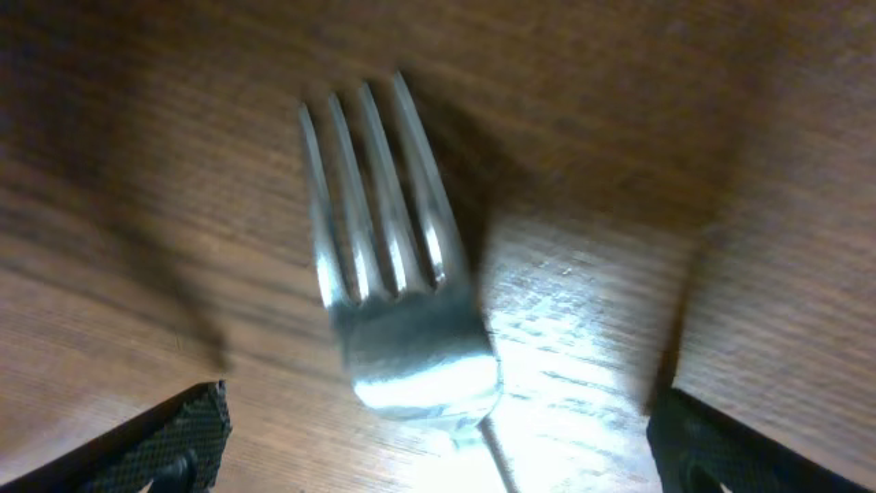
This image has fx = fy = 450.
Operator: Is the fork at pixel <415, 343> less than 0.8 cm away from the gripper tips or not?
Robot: no
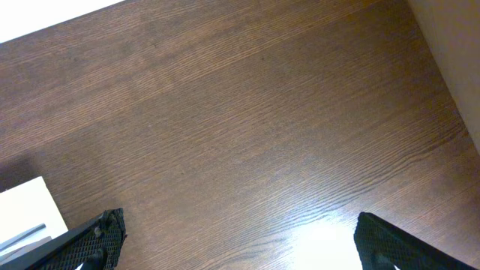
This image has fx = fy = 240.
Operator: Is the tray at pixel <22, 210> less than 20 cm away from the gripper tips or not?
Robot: no
